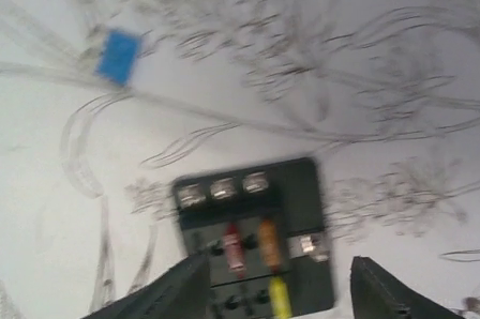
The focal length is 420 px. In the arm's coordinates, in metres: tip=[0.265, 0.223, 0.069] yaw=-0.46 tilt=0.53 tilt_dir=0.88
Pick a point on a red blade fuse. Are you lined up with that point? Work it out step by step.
Red blade fuse: at (231, 239)
Spot straight below the gripper: (260, 216)
Offset right in the picture ≈ -0.013 m
Offset up in the picture ≈ -0.007 m
Picture right, in the arm's axes = (cos(yaw), sin(yaw)) = (cos(-0.46), sin(-0.46)) = (0.896, -0.444)
Picture up, in the arm's axes = (-sin(yaw), cos(yaw)) = (0.444, 0.896)
Move = offset right * picture right + offset up * picture up = -0.013 * (0.896, -0.444) + (-0.007) * (0.444, 0.896) = (-0.015, -0.001) m
New position = tip + move = (0.265, 0.223) + (-0.015, -0.001) = (0.250, 0.222) m
Length of the move = sqrt((-0.015)^2 + (-0.001)^2) = 0.015 m
Lined up (within 0.02 m)? 0.015 < 0.02, so yes
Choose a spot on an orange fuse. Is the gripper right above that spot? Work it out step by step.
Orange fuse: at (269, 249)
Spot straight below the gripper: (260, 216)
Offset right in the picture ≈ 0.004 m
Offset up in the picture ≈ -0.014 m
Picture right, in the arm's axes = (cos(yaw), sin(yaw)) = (cos(-0.46), sin(-0.46)) = (0.896, -0.444)
Picture up, in the arm's axes = (-sin(yaw), cos(yaw)) = (0.444, 0.896)
Move = offset right * picture right + offset up * picture up = 0.004 * (0.896, -0.444) + (-0.014) * (0.444, 0.896) = (-0.003, -0.014) m
New position = tip + move = (0.265, 0.223) + (-0.003, -0.014) = (0.262, 0.209) m
Length of the move = sqrt((-0.003)^2 + (-0.014)^2) = 0.014 m
Lined up (within 0.02 m)? 0.014 < 0.02, so yes
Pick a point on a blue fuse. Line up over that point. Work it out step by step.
Blue fuse: at (122, 45)
Spot straight below the gripper: (260, 216)
Offset right in the picture ≈ -0.054 m
Offset up in the picture ≈ 0.075 m
Picture right, in the arm's axes = (cos(yaw), sin(yaw)) = (cos(-0.46), sin(-0.46)) = (0.896, -0.444)
Picture up, in the arm's axes = (-sin(yaw), cos(yaw)) = (0.444, 0.896)
Move = offset right * picture right + offset up * picture up = -0.054 * (0.896, -0.444) + 0.075 * (0.444, 0.896) = (-0.015, 0.091) m
New position = tip + move = (0.265, 0.223) + (-0.015, 0.091) = (0.250, 0.314) m
Length of the move = sqrt((-0.015)^2 + 0.091^2) = 0.092 m
Lined up before the move (within 0.02 m)? 0.092 >= 0.02, so no
